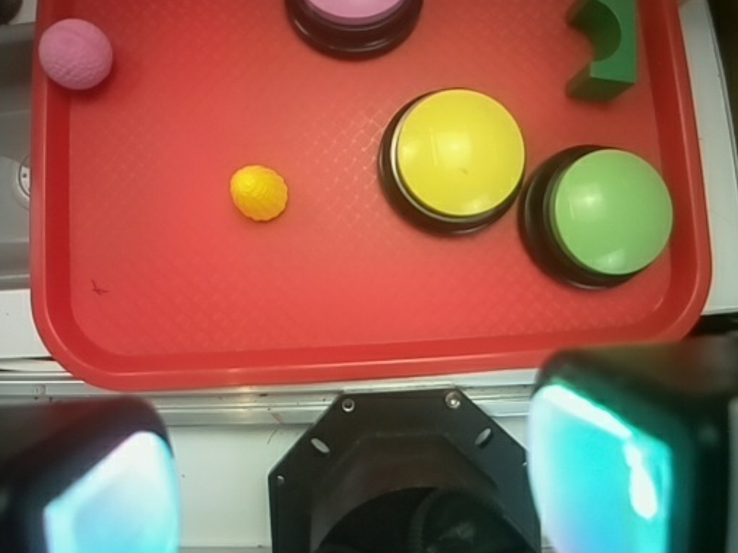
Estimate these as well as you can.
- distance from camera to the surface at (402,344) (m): 0.293
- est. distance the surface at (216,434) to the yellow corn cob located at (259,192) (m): 0.151
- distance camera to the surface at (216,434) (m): 0.297
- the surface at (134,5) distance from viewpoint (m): 0.290
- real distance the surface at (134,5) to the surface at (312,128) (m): 0.144
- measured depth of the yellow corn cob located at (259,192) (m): 0.270
